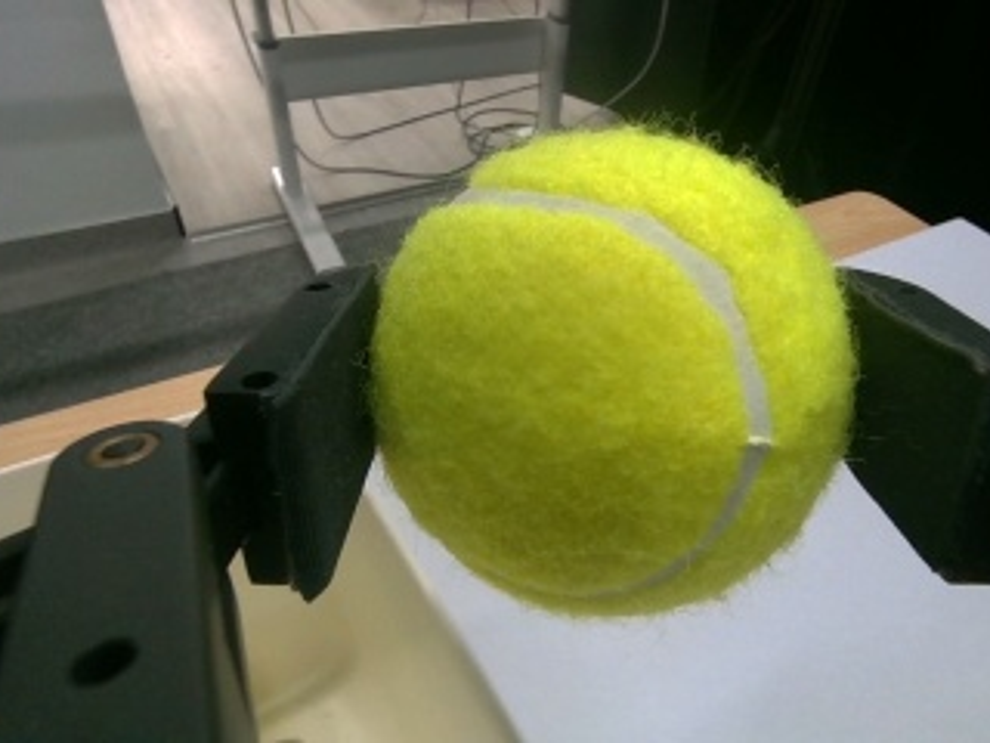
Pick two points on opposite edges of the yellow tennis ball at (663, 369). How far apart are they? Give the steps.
Real size ≈ 6.6 cm
Opposite edges: (375, 369), (855, 369)
Apparent size = 855 - 375 = 480 px
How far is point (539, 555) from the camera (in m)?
0.088
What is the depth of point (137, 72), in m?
2.296
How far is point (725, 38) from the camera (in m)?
1.660
